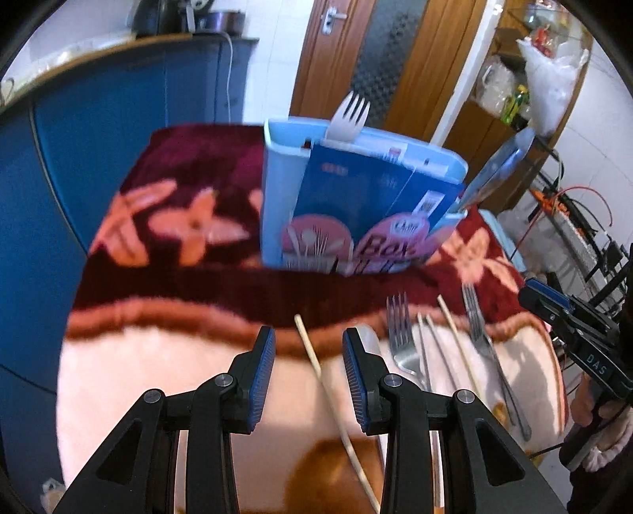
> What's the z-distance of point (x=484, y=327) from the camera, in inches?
8.3
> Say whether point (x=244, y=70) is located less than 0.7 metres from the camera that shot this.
Nope.
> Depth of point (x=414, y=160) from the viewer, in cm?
20.3
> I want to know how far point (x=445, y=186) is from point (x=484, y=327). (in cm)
16.4
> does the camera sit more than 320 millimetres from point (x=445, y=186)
Nope.
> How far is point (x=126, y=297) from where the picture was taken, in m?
0.157
